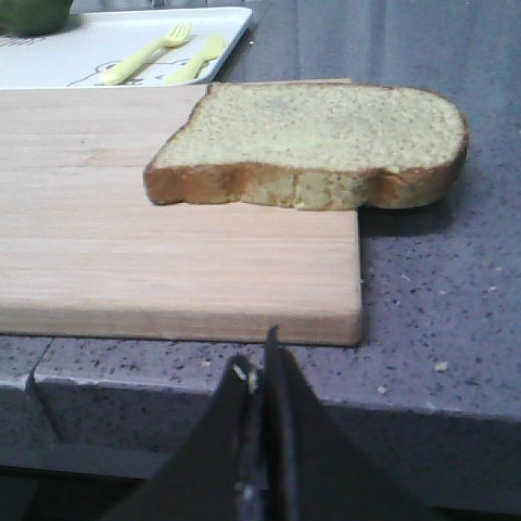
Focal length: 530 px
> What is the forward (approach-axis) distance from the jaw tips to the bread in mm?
157 millimetres
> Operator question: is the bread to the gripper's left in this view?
nope
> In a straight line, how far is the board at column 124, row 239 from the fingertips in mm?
132 millimetres
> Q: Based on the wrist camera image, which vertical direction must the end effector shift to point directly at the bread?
up
